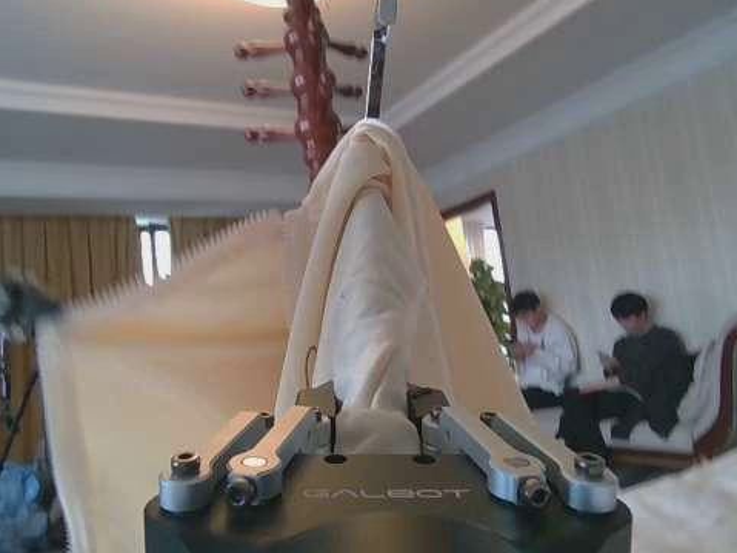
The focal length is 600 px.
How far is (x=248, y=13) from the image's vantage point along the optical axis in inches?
114.62

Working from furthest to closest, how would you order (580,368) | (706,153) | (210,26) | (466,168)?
(466,168) → (580,368) → (706,153) → (210,26)

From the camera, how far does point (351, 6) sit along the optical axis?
2968 millimetres

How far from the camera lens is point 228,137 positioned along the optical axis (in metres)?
4.108

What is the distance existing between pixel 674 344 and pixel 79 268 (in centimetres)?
429.2

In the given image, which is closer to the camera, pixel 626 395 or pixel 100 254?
pixel 626 395

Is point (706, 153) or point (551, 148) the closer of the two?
point (706, 153)

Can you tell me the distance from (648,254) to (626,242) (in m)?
0.170

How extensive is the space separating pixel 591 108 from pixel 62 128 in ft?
11.374

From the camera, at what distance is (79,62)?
10.263ft

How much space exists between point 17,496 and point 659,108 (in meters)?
4.455

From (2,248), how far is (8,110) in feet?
5.122

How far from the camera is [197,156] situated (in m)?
4.378

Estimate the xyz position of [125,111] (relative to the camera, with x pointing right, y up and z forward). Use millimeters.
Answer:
(-1480, 1004, 3557)

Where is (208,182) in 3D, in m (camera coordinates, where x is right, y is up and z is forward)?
(-1.289, 0.756, 4.769)

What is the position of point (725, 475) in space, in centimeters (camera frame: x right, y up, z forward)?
(65.8, -36.7, 114.5)

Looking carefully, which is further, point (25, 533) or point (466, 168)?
point (466, 168)

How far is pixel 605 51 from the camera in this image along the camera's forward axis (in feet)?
11.722

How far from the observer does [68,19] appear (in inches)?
107.60

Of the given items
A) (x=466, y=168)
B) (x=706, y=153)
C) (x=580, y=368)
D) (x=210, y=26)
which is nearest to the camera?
(x=210, y=26)

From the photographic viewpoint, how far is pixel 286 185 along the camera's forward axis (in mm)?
5157

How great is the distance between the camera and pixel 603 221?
4144 mm

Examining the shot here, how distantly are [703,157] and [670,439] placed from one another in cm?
165.7
